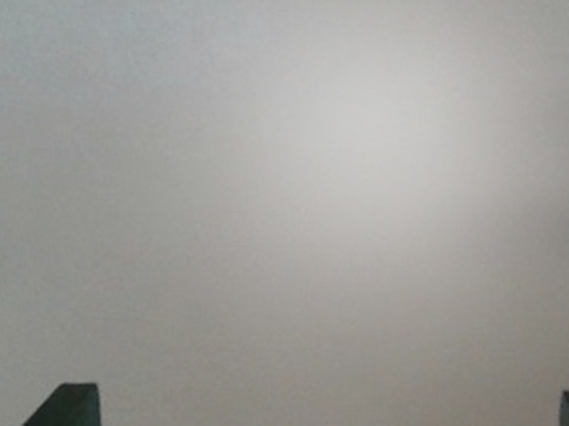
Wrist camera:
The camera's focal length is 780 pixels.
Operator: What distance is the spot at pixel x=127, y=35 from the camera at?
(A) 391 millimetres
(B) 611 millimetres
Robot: (B)
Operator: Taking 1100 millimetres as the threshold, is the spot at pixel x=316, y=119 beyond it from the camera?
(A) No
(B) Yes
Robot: (A)
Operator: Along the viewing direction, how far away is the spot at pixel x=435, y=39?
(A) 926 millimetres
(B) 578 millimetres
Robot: (B)
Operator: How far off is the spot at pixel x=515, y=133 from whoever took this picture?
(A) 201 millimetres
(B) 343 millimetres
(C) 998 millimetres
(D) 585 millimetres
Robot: (D)
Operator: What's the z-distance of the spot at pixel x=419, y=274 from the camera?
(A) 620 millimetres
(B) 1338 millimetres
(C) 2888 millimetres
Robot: (A)
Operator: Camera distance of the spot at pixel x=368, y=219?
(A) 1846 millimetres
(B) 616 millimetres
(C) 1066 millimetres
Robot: (B)
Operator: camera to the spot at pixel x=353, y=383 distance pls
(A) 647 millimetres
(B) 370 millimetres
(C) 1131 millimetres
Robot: (A)
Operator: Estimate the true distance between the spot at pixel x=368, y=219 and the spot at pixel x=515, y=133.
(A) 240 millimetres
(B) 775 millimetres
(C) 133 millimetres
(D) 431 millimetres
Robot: (C)
